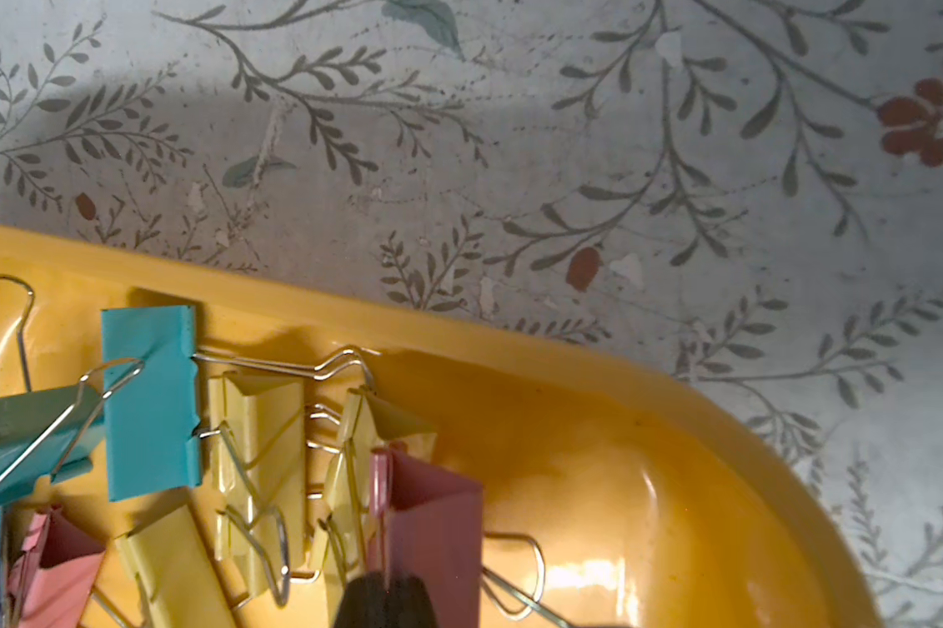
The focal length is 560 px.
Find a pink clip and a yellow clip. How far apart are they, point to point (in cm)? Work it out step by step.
Pink clip: at (57, 566), depth ≈ 17.0 cm
Yellow clip: at (163, 550), depth ≈ 16.2 cm
Offset across the image ≈ 3.6 cm
Depth offset = 17.0 − 16.2 = 0.8 cm
Distance = √(offset across the image² + depth offset²) = √(3.6² + 0.8²) = 3.7 cm
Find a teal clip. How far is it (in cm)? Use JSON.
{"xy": [152, 421], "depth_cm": 16.0}
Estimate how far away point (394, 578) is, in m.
0.090
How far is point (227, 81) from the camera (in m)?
0.172
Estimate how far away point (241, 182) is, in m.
0.172
